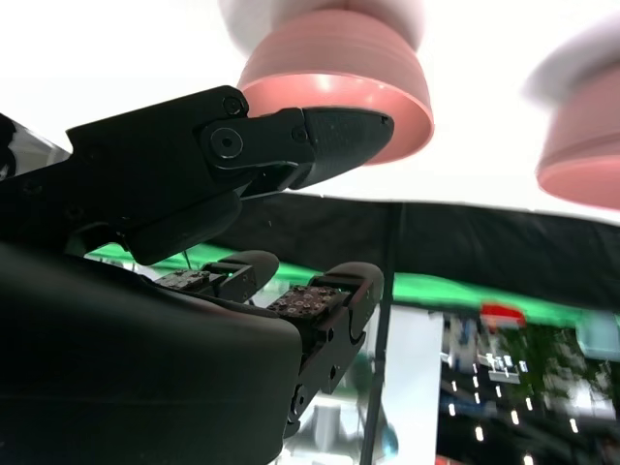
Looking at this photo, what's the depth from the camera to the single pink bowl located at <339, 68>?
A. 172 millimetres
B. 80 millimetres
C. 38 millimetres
A.
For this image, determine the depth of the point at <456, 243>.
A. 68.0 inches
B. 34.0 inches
B.
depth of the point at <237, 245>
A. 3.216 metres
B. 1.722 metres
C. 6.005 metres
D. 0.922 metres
D.
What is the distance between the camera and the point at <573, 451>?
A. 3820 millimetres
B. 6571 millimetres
A.
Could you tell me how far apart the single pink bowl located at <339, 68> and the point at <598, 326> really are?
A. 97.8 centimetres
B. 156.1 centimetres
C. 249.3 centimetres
A.
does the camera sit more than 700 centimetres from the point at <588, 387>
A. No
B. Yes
A.
